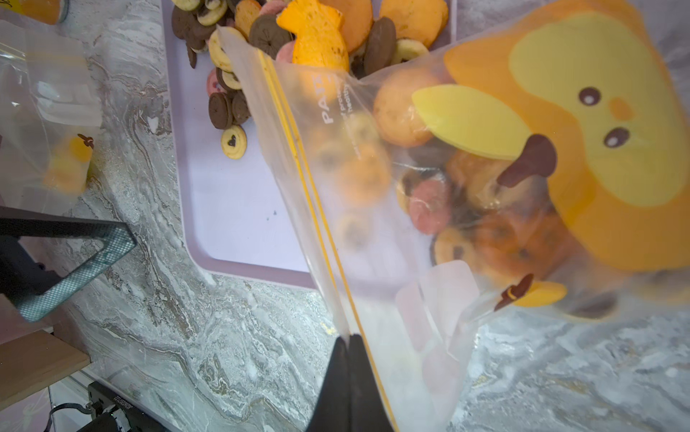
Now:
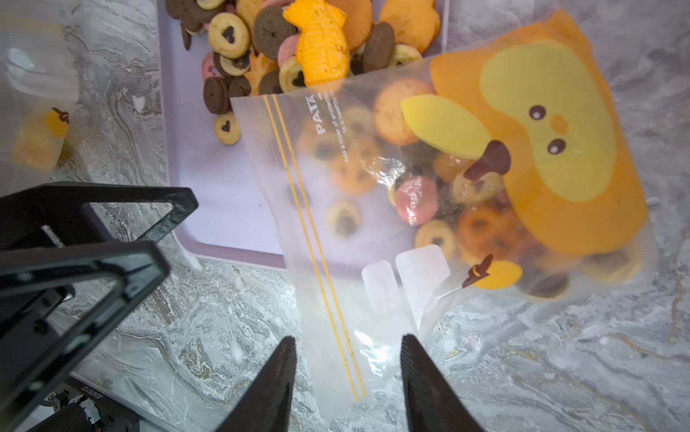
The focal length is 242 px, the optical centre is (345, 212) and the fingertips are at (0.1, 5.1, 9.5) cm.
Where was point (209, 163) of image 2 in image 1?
[218, 177]
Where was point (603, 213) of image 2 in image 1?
[679, 221]
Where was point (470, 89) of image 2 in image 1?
[498, 75]
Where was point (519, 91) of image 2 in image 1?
[563, 73]
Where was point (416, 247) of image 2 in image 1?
[438, 263]
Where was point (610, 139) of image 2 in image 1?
[679, 127]
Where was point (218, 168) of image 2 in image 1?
[226, 182]
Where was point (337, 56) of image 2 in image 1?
[334, 59]
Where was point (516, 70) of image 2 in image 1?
[555, 49]
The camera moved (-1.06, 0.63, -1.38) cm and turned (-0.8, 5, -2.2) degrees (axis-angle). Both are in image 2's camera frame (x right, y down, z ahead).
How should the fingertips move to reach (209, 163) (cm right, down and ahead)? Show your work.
Same point in image 1: (218, 177)
Lens distortion: small
Corrected for the turn = (218, 177) rotated by (0.8, -5, 2.2) degrees = (191, 166)
Disparity in x = 191 - 209 = -18 px
Pixels from centre = 191 - 345 = -154 px
Depth = (focal length × move right - pixels from centre × move ahead) / disparity = (242 × (-1.06) - (-154) × (-1.38)) / (-18) = (-256.52 - 212.52) / (-18) = -469.04 / (-18) = 26.1 cm
Right of the camera ≈ -14.6 cm
Down from the camera ≈ -4.9 cm
Offset = (right, down, depth) - fingertips = (-14.6, -4.9, 26.1) - (0.1, 5.1, 9.5) = (-14.7, -10.0, 16.6) cm
Would the fingertips close on that exact spot? no
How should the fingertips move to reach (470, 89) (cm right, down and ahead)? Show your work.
Same point in image 1: (498, 75)
Lens distortion: small
Corrected for the turn = (498, 75) rotated by (0.8, -5, 2.2) degrees = (476, 83)
Disparity in x = 476 - 470 = 6 px, too small to triangulate
Depth ≈ 13.6 cm
Right of the camera ≈ 7.0 cm
Down from the camera ≈ -6.4 cm
Offset = (right, down, depth) - fingertips = (7.0, -6.4, 13.6) - (0.1, 5.1, 9.5) = (6.9, -11.5, 4.1) cm
Would the fingertips close on that exact spot? no
